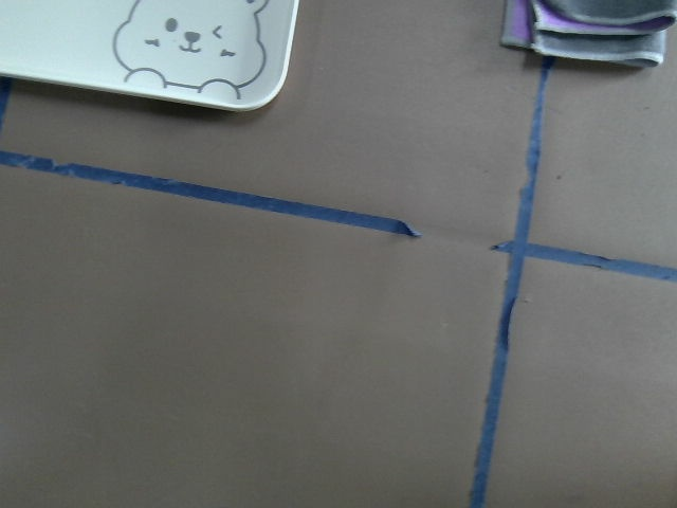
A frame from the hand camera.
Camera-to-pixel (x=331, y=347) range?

~35.4 centimeters

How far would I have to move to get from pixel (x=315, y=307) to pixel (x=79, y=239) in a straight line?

~17.8 centimeters

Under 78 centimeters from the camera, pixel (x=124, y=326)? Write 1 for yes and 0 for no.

1

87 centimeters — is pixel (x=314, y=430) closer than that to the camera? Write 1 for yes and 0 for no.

1

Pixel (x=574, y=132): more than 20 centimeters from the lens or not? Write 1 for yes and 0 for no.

1

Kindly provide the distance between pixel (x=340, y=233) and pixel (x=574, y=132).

~19.3 centimeters

